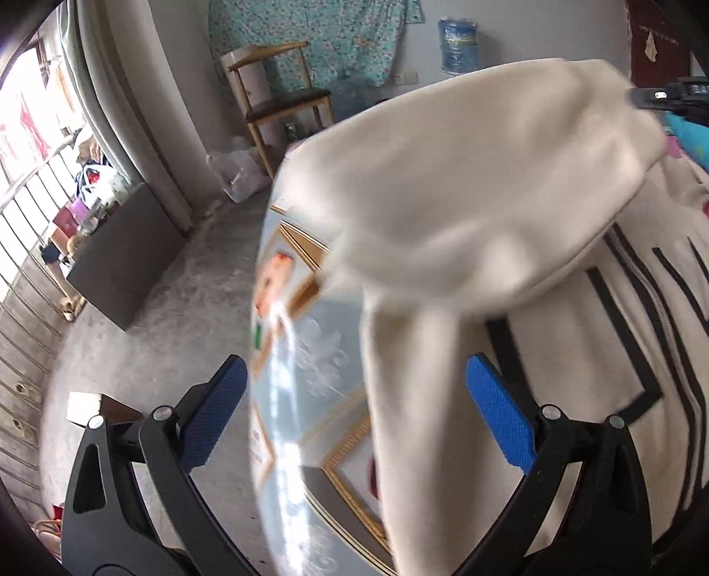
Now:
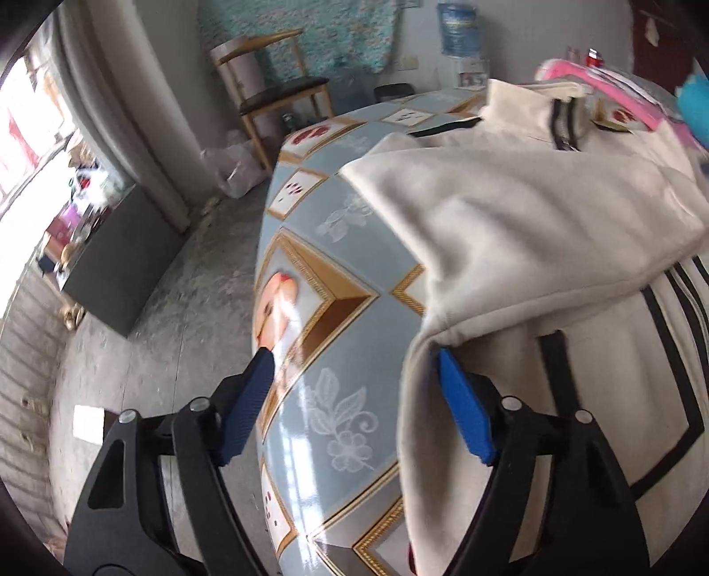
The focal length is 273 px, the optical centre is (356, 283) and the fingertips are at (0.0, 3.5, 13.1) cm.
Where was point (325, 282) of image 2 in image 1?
[315, 259]
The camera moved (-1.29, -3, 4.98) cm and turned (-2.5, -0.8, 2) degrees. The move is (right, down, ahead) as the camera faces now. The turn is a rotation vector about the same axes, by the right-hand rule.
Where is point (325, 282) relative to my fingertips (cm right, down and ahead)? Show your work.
In image 1: (315, 259)
Lens distortion: small
With the camera's turn undone = (315, 259) rotated by (2.5, 0.8, -2) degrees = (318, 248)
Disparity in y = 248 - 282 = -34 px
Pixels from centre = 248 - 283 = -35 px
Depth = (focal length * move down - pixels from centre * move ahead) / disparity = (273 * (-3) - (-35) * 4.98) / (-34) = (-819 - (-174.3)) / (-34) = -644.7 / (-34) = 19.0 cm
Right of the camera = (x - centre x) * depth / focal length = (325 - 356) * 19.0 / 273 = -2.2 cm
Down from the camera = (y - centre y) * depth / focal length = (282 - 283) * 19.0 / 273 = -0.1 cm
From the fingertips = (right, down, depth) - fingertips = (-2.2, -0.1, 19.0) - (0.0, 3.5, 13.1) = (-2.2, -3.6, 5.9) cm
Between the fingers? no
